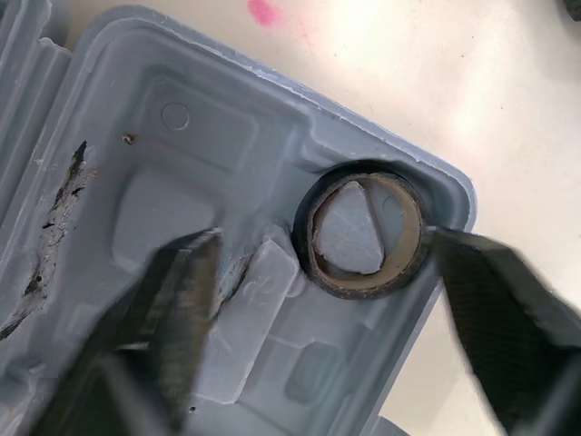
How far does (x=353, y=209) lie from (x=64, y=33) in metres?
0.09

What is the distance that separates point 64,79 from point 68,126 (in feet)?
0.04

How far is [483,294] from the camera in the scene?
0.244 ft

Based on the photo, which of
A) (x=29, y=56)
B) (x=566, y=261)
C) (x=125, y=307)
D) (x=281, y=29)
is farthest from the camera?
(x=566, y=261)

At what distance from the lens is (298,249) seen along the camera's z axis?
10.9 centimetres

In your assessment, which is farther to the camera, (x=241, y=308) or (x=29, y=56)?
(x=241, y=308)

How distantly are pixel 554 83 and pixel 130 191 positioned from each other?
5.62 inches

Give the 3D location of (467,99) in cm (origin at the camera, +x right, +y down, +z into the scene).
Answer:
(5.9, -3.9, 11.7)

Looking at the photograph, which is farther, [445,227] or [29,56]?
[445,227]

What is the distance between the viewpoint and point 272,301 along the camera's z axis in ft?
0.35

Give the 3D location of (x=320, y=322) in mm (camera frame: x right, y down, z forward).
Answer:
(10, 34, 115)

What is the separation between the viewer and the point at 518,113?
0.394 feet

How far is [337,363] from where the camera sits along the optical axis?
0.12 meters

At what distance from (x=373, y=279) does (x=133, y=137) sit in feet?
0.27

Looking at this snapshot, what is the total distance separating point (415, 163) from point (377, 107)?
24 millimetres

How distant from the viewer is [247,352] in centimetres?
11.0

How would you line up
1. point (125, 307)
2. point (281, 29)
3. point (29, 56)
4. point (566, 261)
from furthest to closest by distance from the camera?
point (566, 261), point (281, 29), point (29, 56), point (125, 307)

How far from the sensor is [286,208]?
0.11 meters

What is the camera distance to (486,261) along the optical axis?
75 millimetres

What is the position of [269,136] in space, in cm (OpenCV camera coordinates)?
(-0.6, -2.5, 10.8)

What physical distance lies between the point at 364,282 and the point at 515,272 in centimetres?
4.8

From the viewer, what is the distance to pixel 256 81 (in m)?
0.09
